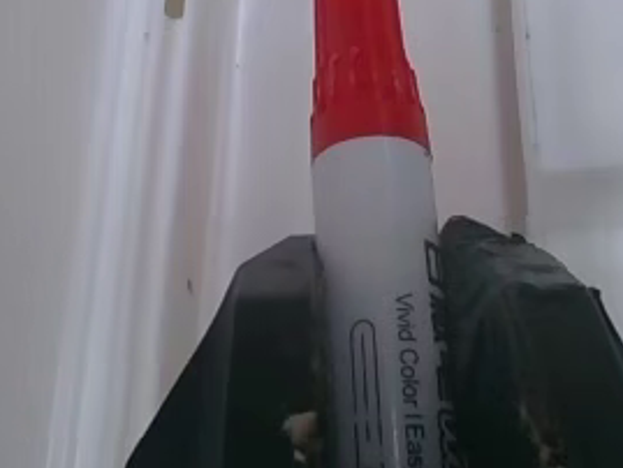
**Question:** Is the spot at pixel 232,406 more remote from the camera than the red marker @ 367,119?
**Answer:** no

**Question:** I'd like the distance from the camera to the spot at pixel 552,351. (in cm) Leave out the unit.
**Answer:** 7.1

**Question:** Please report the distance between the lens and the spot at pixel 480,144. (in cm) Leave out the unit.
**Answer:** 13.3

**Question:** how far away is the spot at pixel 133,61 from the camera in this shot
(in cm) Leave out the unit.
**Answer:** 15.4

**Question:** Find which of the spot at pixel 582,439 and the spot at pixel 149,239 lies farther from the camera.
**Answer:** spot at pixel 149,239

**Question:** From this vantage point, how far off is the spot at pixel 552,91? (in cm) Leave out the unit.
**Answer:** 13.5

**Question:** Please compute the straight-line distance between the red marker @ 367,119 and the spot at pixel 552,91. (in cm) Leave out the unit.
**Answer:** 4.8

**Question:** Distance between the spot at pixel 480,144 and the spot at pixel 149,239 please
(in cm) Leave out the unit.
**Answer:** 5.1

